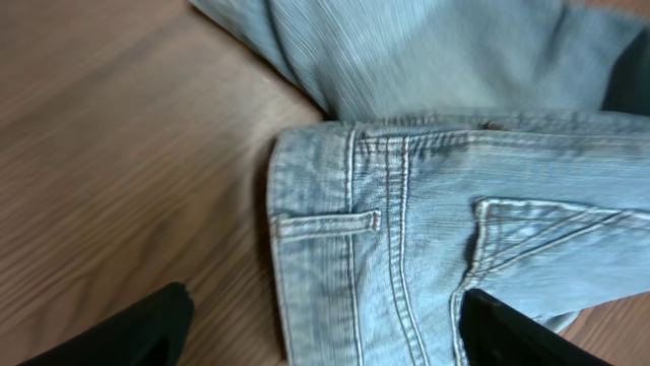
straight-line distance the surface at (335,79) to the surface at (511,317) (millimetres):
175
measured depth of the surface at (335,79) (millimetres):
214
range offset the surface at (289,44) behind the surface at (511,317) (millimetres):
132
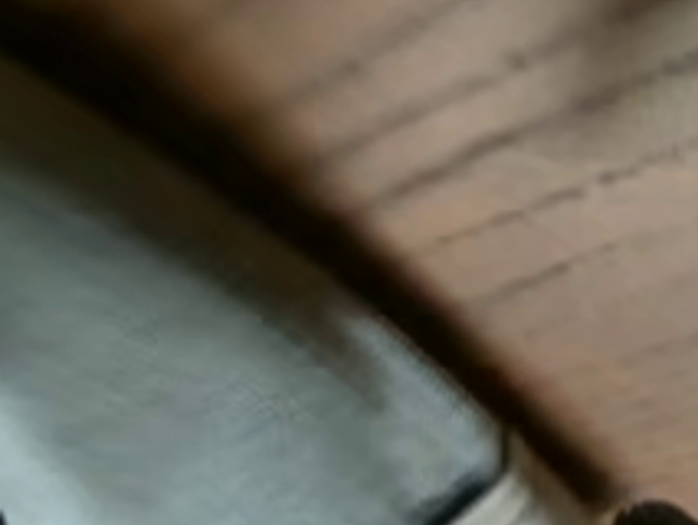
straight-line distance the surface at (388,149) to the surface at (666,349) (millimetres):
46
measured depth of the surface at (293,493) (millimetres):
145
